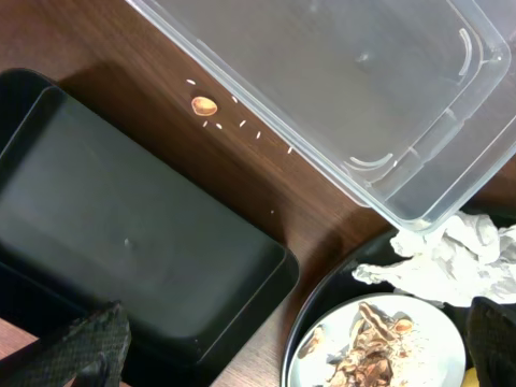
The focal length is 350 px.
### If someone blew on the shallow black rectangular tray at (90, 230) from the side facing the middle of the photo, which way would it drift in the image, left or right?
left

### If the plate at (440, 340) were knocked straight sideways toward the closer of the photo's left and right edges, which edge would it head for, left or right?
right

